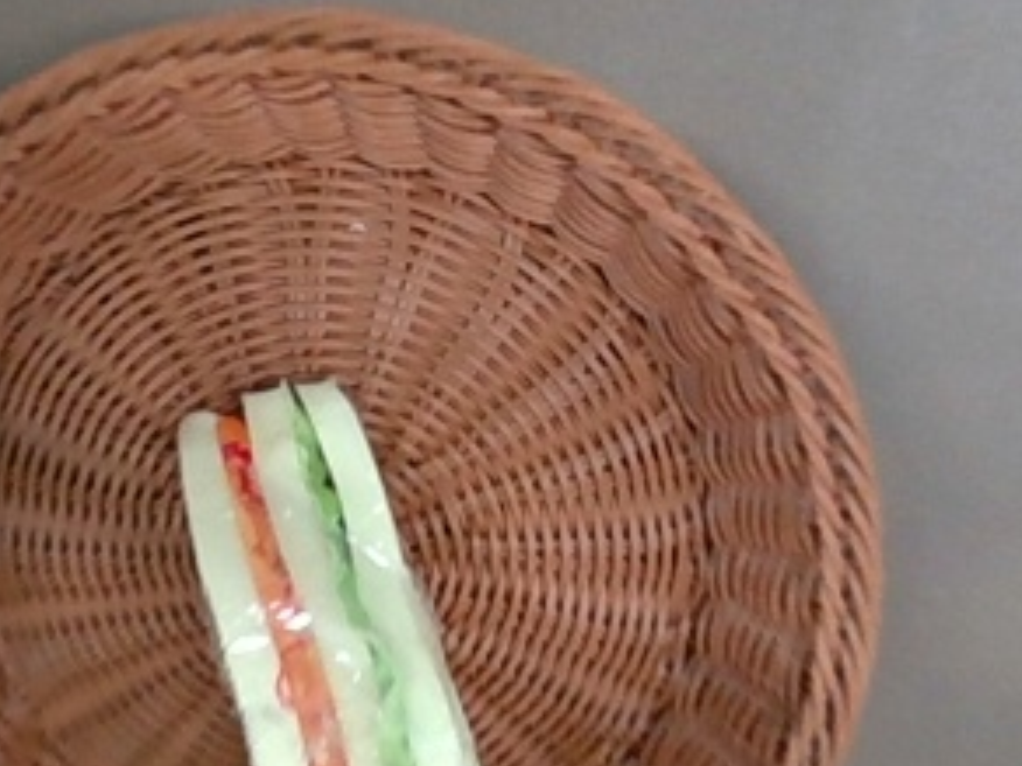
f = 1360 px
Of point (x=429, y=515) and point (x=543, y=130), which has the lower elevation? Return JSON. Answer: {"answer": "point (x=429, y=515)"}
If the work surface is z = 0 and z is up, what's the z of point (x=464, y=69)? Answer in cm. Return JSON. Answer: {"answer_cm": 5.1}
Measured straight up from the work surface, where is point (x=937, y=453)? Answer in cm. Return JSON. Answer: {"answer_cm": 0.0}
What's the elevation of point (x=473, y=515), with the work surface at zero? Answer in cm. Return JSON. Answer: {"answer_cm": 1.6}
